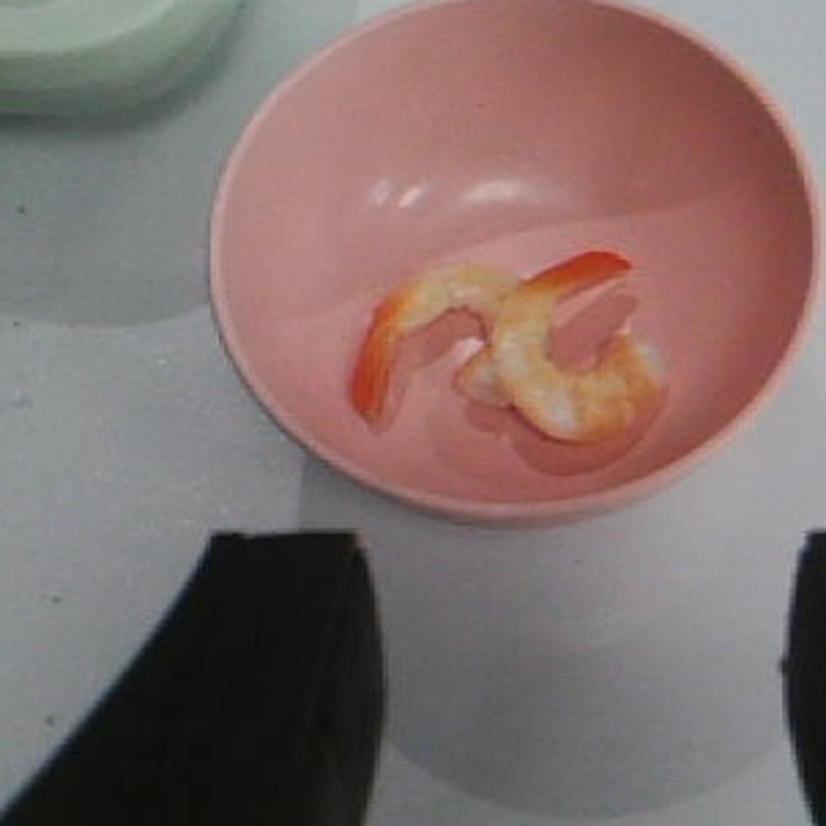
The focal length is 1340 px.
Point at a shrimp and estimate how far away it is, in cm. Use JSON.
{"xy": [441, 288], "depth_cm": 33.7}
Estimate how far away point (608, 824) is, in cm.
28.9
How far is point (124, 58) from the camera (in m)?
0.328
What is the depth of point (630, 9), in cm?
31.9
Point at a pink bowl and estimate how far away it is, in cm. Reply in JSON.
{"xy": [521, 124], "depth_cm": 34.1}
